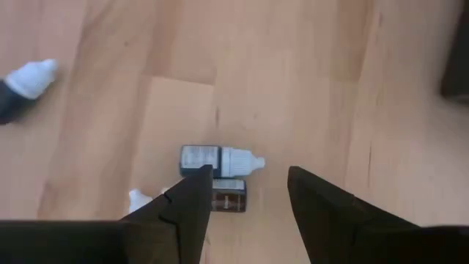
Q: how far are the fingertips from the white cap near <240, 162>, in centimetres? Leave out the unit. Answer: 2.8
